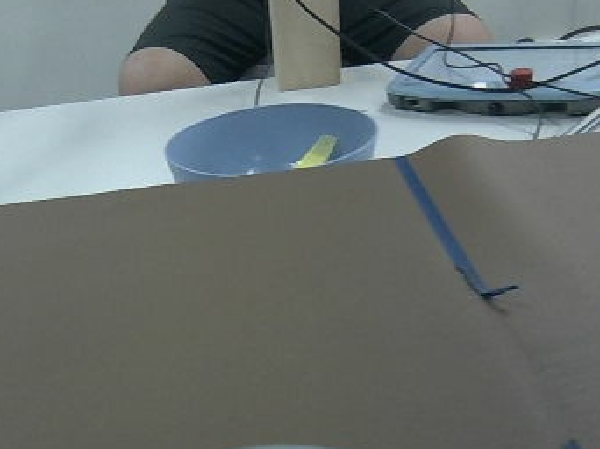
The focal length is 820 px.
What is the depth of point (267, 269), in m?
0.518
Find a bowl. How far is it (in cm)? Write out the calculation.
Location: (265, 139)
Endpoints: (165, 151), (376, 126)
Apparent span = √((376 − 165)² + (151 − 126)²) = 212 px
Actual span ≈ 19.7 cm
Depth = focal length × actual span ÷ apparent span = 820 × 19.7 ÷ 212 = 76.2 cm
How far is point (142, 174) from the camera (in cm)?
97.6
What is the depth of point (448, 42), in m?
1.247
